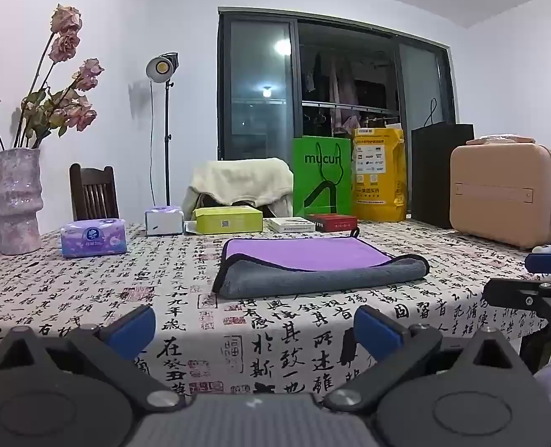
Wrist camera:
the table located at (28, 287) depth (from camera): 0.35 m
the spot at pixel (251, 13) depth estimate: 2.22 m
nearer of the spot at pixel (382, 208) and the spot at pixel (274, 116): the spot at pixel (382, 208)
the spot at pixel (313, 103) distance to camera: 3.26 m
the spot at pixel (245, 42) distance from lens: 2.31 m
